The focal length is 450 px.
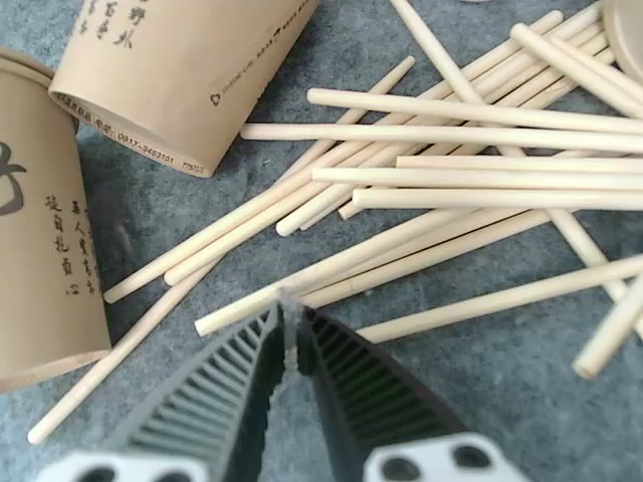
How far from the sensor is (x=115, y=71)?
128 mm

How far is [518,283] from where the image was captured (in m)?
0.151

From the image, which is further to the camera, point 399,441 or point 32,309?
point 32,309

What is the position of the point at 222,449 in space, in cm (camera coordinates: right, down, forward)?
(-1.7, 3.5, 7.8)

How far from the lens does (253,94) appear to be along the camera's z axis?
0.158 meters

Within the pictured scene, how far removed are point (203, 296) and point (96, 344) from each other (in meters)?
0.037

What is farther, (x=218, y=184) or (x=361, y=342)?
(x=218, y=184)

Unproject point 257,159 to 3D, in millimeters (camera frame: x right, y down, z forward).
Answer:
(-24, -32, 175)

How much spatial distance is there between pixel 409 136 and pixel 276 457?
0.115 metres

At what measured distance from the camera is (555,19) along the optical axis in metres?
0.169

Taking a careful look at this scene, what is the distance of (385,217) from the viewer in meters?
0.163

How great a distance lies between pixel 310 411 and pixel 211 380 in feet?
0.202

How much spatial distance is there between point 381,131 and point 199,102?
6.2 cm

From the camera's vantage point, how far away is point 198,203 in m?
0.173

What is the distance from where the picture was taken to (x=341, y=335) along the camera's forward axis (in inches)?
4.48

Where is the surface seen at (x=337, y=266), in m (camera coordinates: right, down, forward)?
(0.006, 0.008, 0.153)

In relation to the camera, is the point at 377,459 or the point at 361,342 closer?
the point at 377,459

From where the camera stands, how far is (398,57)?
0.587 feet

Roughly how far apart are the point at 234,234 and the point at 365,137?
0.059 metres

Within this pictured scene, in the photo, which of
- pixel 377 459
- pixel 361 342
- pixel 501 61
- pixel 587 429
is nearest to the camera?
pixel 377 459

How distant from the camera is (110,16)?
0.420ft

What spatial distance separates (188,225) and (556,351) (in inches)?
5.26

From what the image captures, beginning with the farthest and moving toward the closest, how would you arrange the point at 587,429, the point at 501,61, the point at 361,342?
1. the point at 501,61
2. the point at 587,429
3. the point at 361,342
